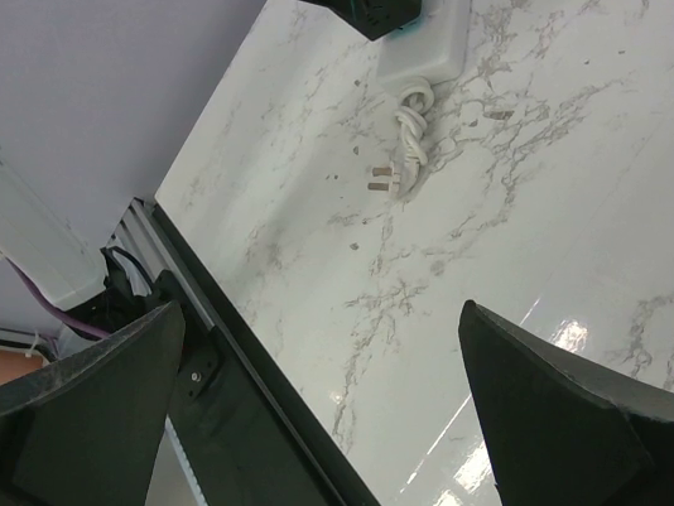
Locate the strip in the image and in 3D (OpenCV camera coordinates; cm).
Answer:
[436, 20], at (8.8, -20.7, 43.7)

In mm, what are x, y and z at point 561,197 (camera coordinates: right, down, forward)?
(158, -39, 349)

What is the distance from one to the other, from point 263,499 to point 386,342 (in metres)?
0.182

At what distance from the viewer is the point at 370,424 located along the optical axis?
0.394 meters

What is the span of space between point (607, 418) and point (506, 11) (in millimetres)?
439

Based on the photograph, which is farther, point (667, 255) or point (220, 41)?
point (220, 41)

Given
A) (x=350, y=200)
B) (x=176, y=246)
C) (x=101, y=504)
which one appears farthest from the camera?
(x=176, y=246)

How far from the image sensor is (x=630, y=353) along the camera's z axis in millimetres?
294

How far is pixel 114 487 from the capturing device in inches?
4.03

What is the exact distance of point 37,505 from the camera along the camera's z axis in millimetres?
76

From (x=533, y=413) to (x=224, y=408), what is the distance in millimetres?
453

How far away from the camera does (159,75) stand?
742mm

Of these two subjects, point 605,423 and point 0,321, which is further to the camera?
point 0,321

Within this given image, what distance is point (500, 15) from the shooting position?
432mm

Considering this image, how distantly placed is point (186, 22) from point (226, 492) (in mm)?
641

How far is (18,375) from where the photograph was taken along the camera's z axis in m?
0.824

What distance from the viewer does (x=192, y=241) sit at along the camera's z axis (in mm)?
653

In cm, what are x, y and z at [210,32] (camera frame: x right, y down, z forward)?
(-19.6, -34.2, 75.3)
